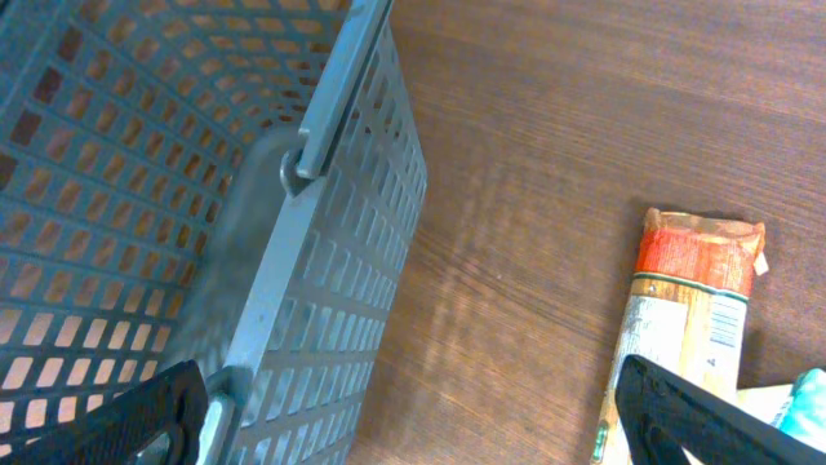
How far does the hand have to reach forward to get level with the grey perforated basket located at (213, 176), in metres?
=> 0.360 metres.
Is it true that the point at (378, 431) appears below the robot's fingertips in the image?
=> Yes.
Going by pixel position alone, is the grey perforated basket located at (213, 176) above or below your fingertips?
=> Above.
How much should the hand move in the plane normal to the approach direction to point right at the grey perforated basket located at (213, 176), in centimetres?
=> 21.7 centimetres left, 7.0 centimetres down.
